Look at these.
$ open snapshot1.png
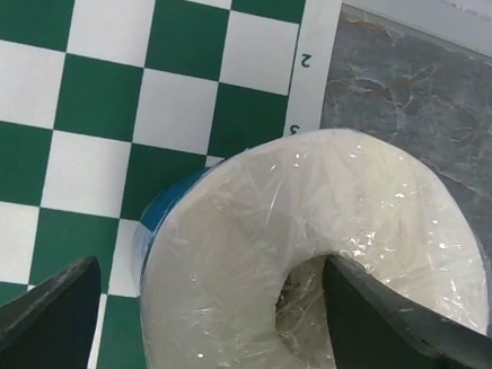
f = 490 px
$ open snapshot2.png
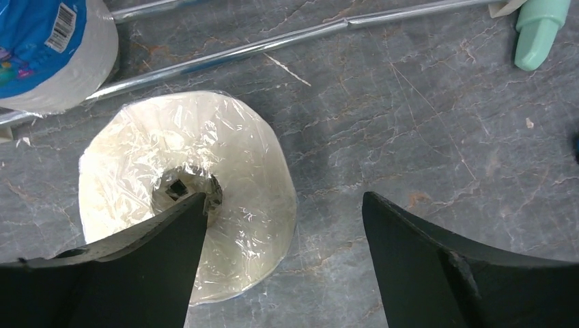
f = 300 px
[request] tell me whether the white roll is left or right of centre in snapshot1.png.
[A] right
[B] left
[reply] A
